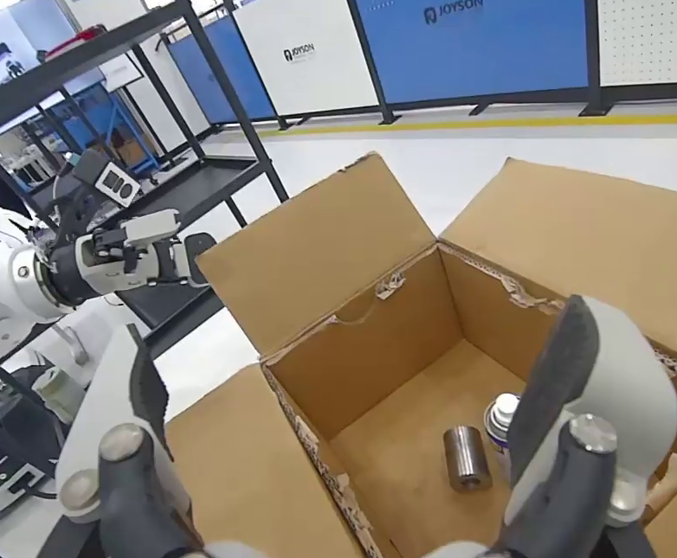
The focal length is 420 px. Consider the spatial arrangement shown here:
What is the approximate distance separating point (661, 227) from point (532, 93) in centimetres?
228.9

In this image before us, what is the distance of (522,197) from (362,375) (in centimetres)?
25.9

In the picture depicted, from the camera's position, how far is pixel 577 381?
3.06 inches

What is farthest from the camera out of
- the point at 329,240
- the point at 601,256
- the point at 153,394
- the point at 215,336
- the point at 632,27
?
the point at 632,27

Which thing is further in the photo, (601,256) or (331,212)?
(331,212)

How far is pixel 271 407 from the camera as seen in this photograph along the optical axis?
0.354 metres

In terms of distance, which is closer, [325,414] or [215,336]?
[325,414]

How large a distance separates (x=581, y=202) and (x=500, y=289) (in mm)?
105

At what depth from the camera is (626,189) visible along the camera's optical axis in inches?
13.19

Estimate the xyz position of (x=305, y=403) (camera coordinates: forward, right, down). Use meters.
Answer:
(0.459, -0.039, 0.139)

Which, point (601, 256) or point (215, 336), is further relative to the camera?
point (215, 336)

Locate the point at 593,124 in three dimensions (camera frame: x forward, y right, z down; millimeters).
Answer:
(1979, 1274, -773)

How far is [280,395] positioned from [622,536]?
0.326 metres

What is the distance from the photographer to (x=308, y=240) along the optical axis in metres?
0.450

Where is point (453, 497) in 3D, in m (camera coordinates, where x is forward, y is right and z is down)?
(0.390, 0.107, 0.210)

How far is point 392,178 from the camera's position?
471 millimetres

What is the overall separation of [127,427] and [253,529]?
0.772 ft

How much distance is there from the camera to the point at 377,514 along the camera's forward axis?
15.93 inches

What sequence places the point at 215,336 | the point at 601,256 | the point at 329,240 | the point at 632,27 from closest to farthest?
1. the point at 601,256
2. the point at 329,240
3. the point at 215,336
4. the point at 632,27

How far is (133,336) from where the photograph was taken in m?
0.107

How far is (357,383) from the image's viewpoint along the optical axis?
1.570ft

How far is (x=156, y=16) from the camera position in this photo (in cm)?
76.4

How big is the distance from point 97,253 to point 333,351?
245 millimetres
